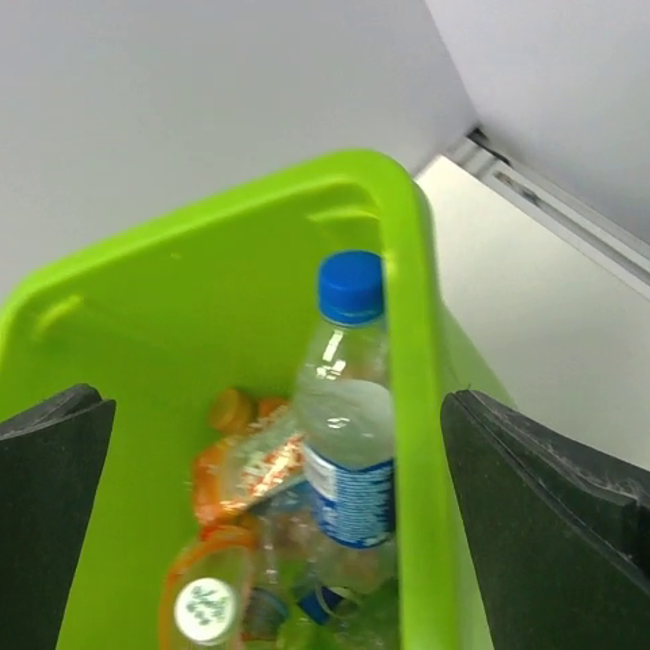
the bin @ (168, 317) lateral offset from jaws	left: 7.7 centimetres
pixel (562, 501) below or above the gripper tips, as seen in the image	below
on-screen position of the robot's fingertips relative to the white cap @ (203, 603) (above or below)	above
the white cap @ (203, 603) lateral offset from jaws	left: 3.8 centimetres
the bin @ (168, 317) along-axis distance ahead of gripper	18.2 centimetres
